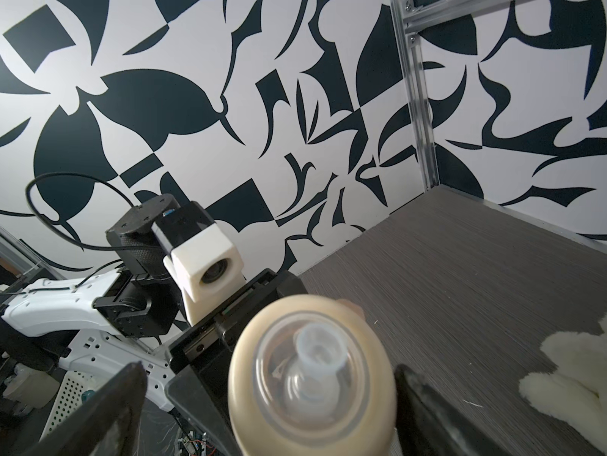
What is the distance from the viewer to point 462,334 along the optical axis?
47.6cm

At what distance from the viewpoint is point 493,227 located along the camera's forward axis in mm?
611

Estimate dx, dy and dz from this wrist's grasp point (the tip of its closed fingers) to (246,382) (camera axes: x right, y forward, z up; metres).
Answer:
(-0.008, -0.015, 0.005)

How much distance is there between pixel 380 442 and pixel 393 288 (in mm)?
552

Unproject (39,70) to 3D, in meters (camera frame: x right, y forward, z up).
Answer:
(-0.492, 0.420, 0.275)

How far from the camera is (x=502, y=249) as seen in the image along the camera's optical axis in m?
0.564

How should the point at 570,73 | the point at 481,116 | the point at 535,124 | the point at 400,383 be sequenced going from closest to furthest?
the point at 400,383, the point at 570,73, the point at 535,124, the point at 481,116

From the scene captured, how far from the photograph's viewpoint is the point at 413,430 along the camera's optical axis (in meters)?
0.082

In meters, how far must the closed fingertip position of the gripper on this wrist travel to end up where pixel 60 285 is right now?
0.415

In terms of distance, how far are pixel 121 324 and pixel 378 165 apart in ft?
2.360

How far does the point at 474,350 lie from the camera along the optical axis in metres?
0.452

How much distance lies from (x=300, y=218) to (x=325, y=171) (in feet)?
0.466

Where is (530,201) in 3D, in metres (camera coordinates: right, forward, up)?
(0.481, 0.611, 0.052)

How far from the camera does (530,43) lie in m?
0.465

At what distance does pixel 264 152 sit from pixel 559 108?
21.53 inches

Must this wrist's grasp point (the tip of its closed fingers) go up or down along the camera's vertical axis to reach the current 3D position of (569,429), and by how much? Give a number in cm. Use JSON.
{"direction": "down", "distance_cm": 18.1}

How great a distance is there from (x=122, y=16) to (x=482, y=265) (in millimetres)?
824

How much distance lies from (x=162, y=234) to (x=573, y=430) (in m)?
0.515

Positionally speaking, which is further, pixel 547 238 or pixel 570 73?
pixel 547 238

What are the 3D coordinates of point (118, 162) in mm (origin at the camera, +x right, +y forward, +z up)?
(-414, 523, 136)

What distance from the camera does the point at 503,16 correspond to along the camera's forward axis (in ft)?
1.560

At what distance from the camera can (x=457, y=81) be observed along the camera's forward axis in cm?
60.7

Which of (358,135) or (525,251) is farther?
(358,135)

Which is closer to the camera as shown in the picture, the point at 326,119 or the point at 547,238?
the point at 547,238

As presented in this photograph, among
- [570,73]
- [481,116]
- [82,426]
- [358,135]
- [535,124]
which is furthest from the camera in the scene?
[358,135]

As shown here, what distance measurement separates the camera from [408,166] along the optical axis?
2.692 ft

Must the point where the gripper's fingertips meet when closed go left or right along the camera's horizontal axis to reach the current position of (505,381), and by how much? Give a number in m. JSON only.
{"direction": "right", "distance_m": 0.303}
